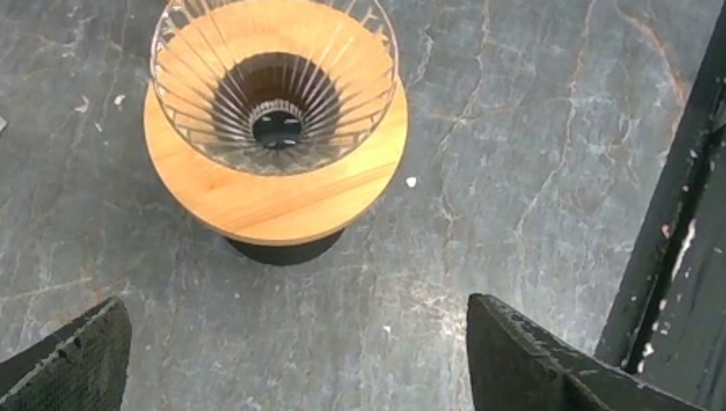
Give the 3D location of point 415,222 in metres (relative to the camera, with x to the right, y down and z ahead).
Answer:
(0.033, 0.012, 0.465)

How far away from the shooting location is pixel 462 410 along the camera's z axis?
435mm

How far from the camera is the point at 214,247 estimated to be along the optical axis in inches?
17.56

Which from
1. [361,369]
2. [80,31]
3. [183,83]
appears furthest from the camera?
[80,31]

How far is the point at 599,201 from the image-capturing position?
484 mm

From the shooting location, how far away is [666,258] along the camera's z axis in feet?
1.57

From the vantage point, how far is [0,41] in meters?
0.47

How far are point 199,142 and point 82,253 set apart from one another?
0.565 feet

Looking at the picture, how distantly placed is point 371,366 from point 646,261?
196mm

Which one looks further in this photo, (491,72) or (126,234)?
(491,72)

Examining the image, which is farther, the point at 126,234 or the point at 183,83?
the point at 126,234

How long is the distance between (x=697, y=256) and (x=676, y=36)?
163 millimetres

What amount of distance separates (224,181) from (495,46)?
0.27 metres

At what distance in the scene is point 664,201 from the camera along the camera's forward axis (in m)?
0.49

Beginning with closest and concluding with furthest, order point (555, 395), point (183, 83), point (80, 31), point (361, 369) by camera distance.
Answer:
point (555, 395) < point (183, 83) < point (361, 369) < point (80, 31)

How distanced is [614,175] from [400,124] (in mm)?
224

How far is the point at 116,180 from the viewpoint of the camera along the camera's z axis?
0.45 meters

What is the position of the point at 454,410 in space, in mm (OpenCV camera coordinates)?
(55, 126, 434)

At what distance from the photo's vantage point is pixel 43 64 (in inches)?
18.42

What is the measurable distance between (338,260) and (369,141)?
5.78 inches

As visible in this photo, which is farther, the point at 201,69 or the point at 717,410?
the point at 717,410

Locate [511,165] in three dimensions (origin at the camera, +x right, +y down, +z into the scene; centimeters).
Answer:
(9.8, -2.7, 48.4)

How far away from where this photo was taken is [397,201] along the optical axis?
1.536 feet
